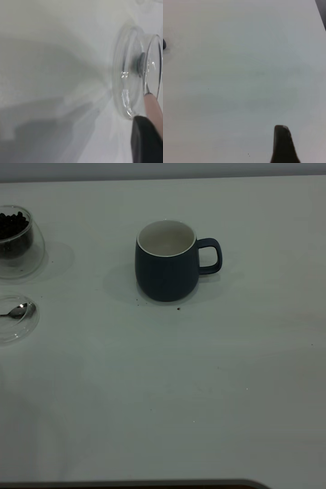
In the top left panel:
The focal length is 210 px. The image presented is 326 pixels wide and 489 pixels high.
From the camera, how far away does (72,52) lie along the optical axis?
125mm

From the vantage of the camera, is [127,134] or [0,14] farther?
[127,134]

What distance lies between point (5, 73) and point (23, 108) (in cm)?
1.9

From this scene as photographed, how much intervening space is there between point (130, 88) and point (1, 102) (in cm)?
16.4

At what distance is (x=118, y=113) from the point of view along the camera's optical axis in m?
0.201

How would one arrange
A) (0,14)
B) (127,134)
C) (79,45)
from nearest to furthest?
(0,14), (79,45), (127,134)

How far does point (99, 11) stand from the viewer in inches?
6.00

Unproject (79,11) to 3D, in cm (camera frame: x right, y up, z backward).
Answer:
(-0.1, 4.3, -12.8)

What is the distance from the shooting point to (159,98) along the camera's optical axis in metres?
0.371

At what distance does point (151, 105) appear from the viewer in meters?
0.148

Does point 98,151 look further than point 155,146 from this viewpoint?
Yes

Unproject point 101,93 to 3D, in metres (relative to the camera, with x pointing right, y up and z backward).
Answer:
(0.016, -0.010, -0.163)

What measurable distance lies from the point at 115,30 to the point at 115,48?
0.016 m

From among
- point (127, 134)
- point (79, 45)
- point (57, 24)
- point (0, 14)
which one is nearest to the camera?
point (0, 14)

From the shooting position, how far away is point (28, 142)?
9.7 centimetres

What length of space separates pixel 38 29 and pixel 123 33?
0.382 feet

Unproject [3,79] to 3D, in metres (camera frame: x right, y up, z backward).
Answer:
(-0.031, 0.001, -0.083)

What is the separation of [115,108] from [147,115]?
53 millimetres

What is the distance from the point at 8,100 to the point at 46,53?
31mm

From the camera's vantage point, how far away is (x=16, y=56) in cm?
8.8

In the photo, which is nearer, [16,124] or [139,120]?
[16,124]

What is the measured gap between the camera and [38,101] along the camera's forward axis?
10.1cm

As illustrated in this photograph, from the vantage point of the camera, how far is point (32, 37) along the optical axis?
9.5cm
